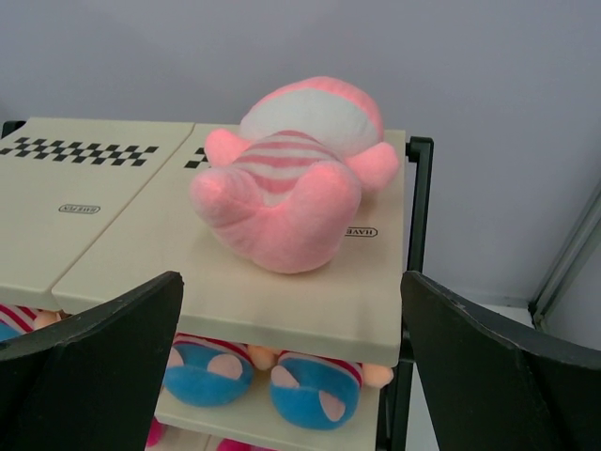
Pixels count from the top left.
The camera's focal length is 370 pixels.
measured depth of pixel x=105, y=124: 43.3 centimeters.
measured depth of pixel x=351, y=29: 47.3 centimeters.
measured depth of pixel x=231, y=346: 35.8 centimeters.
measured depth of pixel x=404, y=45: 47.5 centimeters.
measured depth of pixel x=490, y=276: 70.9 centimeters.
